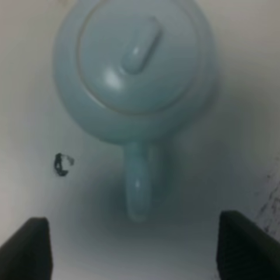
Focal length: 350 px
Aligning with the teapot at (x=135, y=65). Lateral correction? Vertical correction in centimetres? Format: JSON Use signs: + is right and up.
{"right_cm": 0.2, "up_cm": 5.1}
If the hand keeps moving straight where it points, how far until the fingertips are level with the teapot at (x=135, y=65) in centimetres? Format: JSON
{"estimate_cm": 3.3}
